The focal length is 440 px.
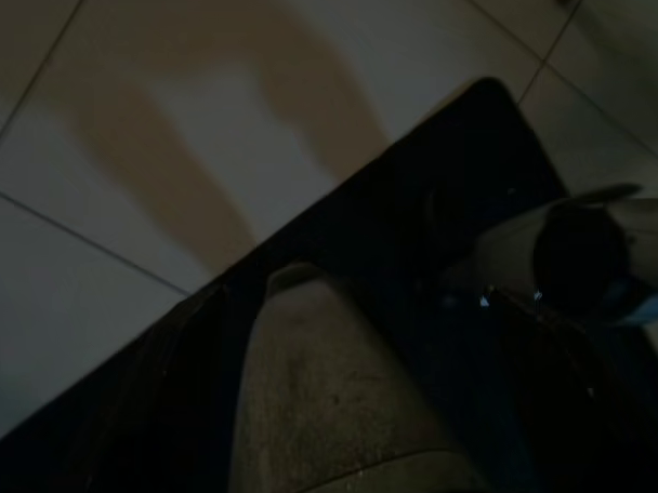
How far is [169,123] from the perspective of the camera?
0.558 m

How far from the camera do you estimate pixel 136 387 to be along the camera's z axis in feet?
0.231

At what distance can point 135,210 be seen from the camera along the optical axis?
1.859ft

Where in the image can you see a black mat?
[412, 207]

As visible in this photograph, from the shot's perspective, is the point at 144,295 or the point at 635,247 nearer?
the point at 635,247

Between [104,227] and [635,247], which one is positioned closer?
[635,247]

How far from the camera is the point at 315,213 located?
608mm

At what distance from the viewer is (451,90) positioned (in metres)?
0.621

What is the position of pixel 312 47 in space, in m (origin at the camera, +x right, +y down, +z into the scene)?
(-0.022, -0.264, 0.580)

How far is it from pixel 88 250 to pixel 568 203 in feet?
1.791

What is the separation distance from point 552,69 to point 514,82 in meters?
0.065

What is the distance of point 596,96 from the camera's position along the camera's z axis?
25.88 inches

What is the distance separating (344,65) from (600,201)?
395mm

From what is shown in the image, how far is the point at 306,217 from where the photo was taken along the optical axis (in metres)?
0.607

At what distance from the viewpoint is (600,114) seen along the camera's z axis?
664mm

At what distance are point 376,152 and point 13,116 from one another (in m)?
0.455

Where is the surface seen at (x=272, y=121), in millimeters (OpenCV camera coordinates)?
(-75, -165, 579)
